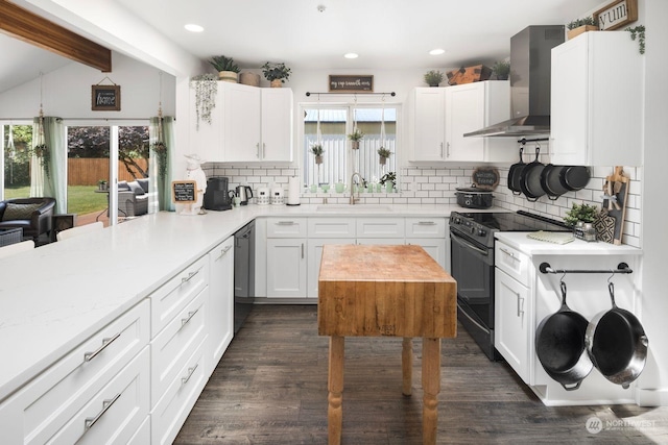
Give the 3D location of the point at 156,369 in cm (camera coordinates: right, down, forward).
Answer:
(-74, 61, 179)

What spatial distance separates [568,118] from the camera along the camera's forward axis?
105 inches

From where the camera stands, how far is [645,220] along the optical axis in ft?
8.11

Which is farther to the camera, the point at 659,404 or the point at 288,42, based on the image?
the point at 288,42

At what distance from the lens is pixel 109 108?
5.63 metres

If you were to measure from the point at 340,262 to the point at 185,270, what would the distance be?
80 centimetres

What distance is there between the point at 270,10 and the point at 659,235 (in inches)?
115

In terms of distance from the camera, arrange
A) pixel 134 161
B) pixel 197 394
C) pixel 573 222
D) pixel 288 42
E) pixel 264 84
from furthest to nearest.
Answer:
pixel 134 161
pixel 264 84
pixel 288 42
pixel 573 222
pixel 197 394

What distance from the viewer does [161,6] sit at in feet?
9.98

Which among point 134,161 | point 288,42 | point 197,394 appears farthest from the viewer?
point 134,161

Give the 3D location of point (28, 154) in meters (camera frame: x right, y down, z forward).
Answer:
(-4.46, -0.99, 6.26)

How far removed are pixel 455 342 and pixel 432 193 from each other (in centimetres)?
196

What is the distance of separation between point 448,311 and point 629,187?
1564 mm

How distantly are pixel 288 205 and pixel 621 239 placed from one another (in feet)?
10.3

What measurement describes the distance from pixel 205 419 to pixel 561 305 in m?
2.14

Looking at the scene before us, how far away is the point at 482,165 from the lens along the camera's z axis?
484cm

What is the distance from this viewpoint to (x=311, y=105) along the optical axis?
16.2 feet

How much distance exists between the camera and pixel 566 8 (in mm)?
3094

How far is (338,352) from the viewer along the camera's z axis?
204 centimetres

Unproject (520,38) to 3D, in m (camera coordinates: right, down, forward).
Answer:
(1.51, -1.49, 3.46)

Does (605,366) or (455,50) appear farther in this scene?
(455,50)

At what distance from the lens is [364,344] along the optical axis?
3404 millimetres

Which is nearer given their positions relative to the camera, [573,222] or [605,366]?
[605,366]
